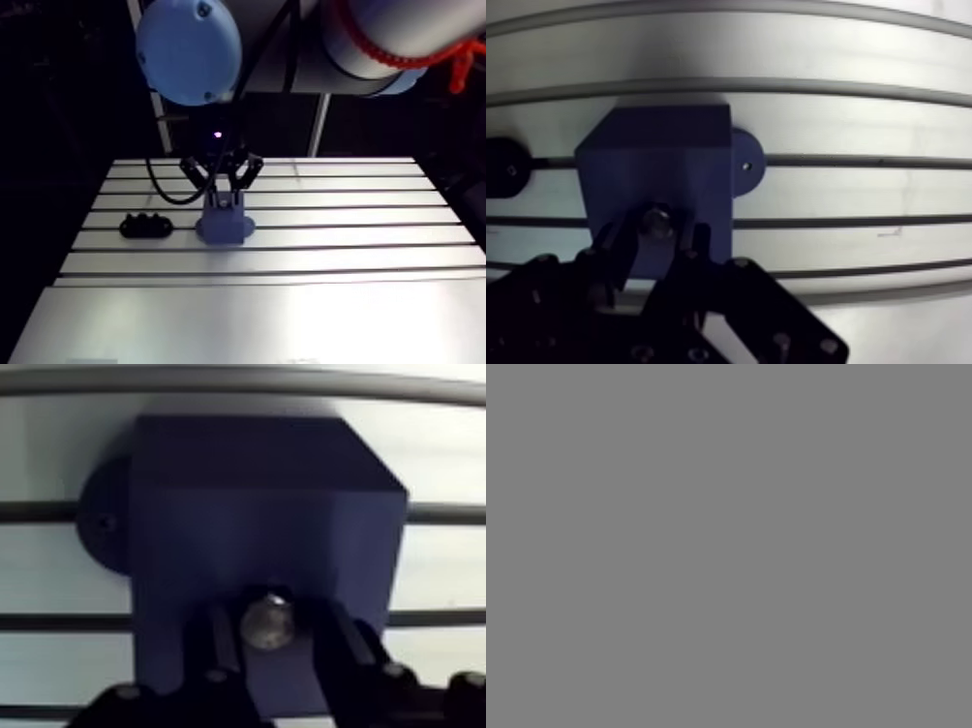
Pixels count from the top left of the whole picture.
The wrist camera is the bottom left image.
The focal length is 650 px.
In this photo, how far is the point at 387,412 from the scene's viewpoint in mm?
233

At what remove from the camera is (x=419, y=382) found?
0.771 feet

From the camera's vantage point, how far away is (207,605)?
17.7 centimetres

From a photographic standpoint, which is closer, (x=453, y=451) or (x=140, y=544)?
(x=140, y=544)

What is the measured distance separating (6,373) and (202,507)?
10.3cm

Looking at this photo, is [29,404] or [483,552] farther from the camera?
[483,552]

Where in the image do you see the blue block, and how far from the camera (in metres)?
(261,513), 0.169 metres

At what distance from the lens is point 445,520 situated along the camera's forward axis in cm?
26.1

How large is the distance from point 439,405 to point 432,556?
0.210ft

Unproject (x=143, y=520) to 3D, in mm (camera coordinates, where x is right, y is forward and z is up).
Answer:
(-26, 166, 7)

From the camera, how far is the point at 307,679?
191 millimetres

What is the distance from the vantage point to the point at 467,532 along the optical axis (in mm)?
261

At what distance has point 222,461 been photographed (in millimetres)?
183

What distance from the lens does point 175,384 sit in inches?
8.84

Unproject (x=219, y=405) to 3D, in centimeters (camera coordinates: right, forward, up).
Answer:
(-0.8, 22.5, 4.9)

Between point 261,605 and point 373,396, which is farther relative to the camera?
point 373,396

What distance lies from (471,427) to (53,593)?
17.8 centimetres
